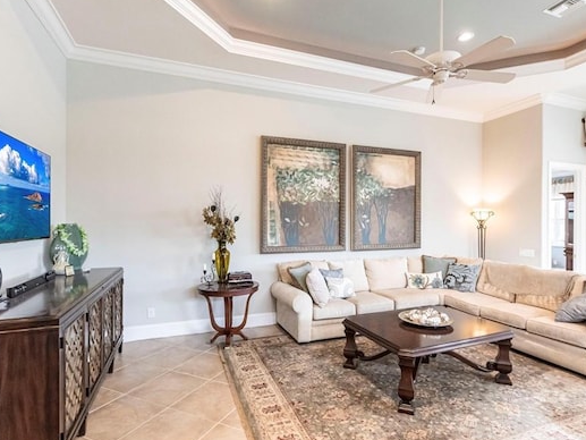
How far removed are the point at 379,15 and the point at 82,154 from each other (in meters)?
3.48

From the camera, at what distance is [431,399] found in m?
2.54

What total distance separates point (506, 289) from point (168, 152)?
4584 mm

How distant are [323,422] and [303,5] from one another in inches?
142

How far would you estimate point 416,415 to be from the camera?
91.9 inches

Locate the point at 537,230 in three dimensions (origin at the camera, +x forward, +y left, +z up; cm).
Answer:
(486, -369, -16)

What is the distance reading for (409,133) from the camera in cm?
536

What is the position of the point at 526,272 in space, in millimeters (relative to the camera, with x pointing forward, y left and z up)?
(4032, -2919, -660)

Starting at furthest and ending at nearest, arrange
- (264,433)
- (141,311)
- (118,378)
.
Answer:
(141,311) → (118,378) → (264,433)

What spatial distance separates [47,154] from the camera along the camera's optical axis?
125 inches

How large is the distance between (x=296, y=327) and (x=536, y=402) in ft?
7.45

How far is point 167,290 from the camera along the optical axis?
4081 millimetres

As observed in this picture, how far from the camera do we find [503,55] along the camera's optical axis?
4.13m

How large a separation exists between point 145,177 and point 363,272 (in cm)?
305

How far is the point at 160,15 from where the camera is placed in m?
3.13

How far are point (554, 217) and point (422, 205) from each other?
4724mm

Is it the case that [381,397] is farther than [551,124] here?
No

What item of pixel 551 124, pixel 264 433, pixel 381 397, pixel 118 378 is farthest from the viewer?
pixel 551 124

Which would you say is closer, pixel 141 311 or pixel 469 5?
pixel 469 5

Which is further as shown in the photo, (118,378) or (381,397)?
(118,378)

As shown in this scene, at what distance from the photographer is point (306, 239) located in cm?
466

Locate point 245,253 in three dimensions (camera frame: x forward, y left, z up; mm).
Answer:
(4400, 611, -440)

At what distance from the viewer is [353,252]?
4.94 metres
